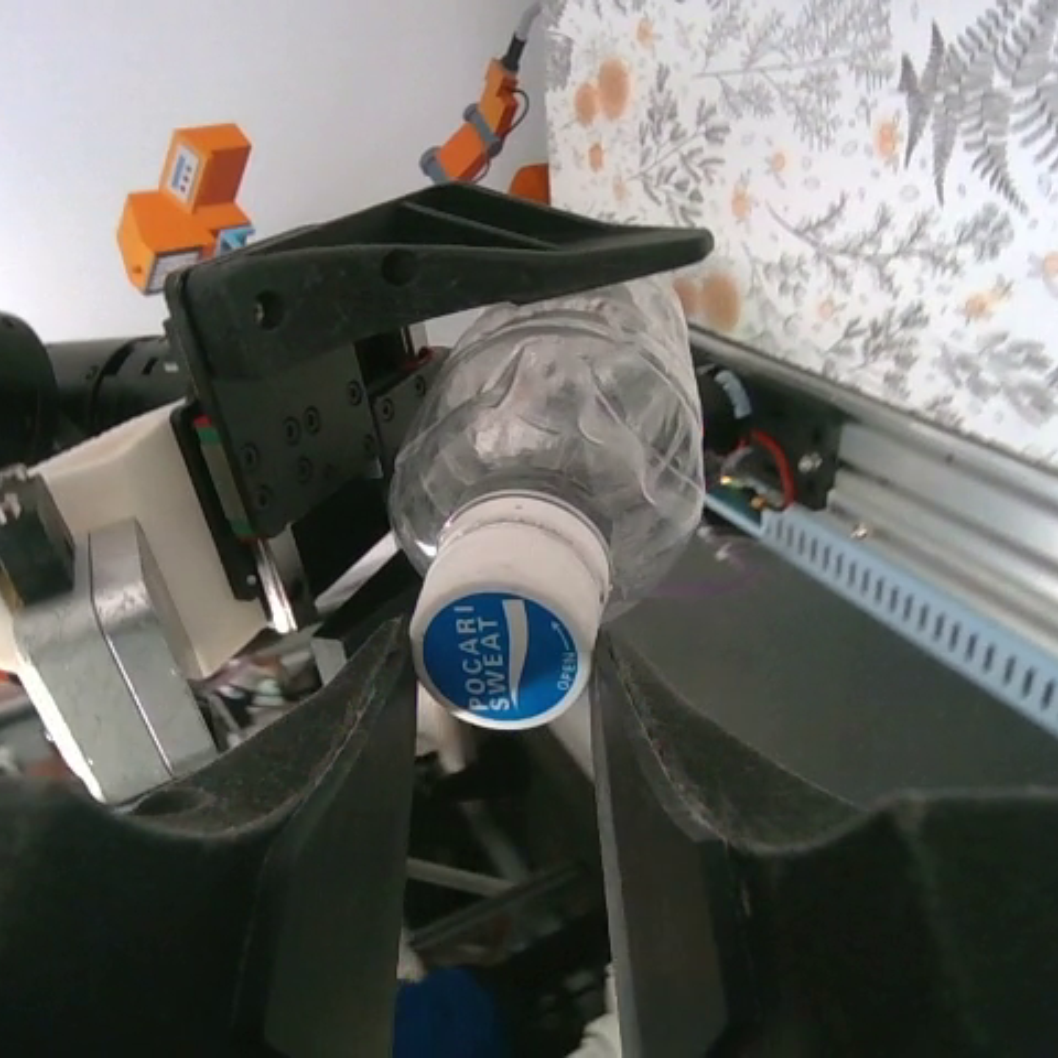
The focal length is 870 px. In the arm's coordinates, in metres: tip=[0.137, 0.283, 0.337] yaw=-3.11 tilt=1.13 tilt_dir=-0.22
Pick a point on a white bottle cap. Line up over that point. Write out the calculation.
White bottle cap: at (508, 629)
Spot straight below the gripper: (613, 601)
Error right in the image: about 0.012 m (measured parallel to the ground, though from here the point appears left of the landing spot)
Error up in the image: about 0.015 m (measured parallel to the ground, though from here the point appears below the landing spot)
Image right, in the arm's axes = (cos(yaw), sin(yaw)) = (cos(-3.11), sin(-3.11)) = (-1.000, -0.032)
Image up, in the arm's axes = (-sin(yaw), cos(yaw)) = (0.032, -1.000)
Move = error right * image right + error up * image up = 0.012 * (-1.000, -0.032) + 0.015 * (0.032, -1.000) = (-0.012, -0.015) m
Target = tip + move = (0.137, 0.283) + (-0.012, -0.015) = (0.125, 0.268) m
Length of the move = sqrt((-0.012)^2 + (-0.015)^2) = 0.019 m
Lined up to begin with (within 0.02 m)? 0.019 < 0.02, so yes
